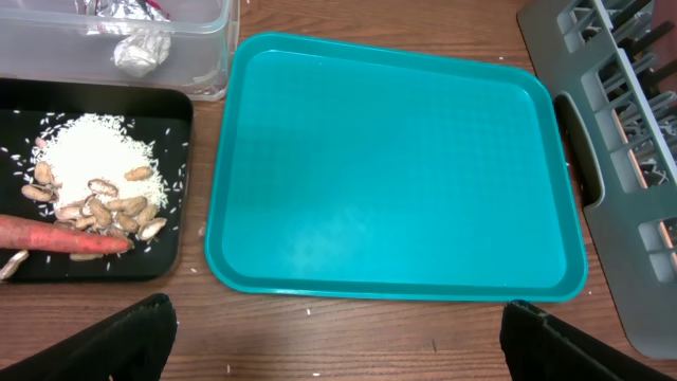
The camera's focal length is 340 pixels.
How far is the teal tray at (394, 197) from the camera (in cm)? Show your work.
Real span ≈ 41.1 cm
Edges: (217, 160), (569, 179)
Span in pixels = √((569 - 217)² + (179 - 160)²) = 353 px
Depth = focal length · real span / span in pixels = 340 · 41.1 / 353 = 39.6 cm
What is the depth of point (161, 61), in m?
0.33
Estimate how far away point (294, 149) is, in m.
0.38
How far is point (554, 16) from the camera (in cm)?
45.6
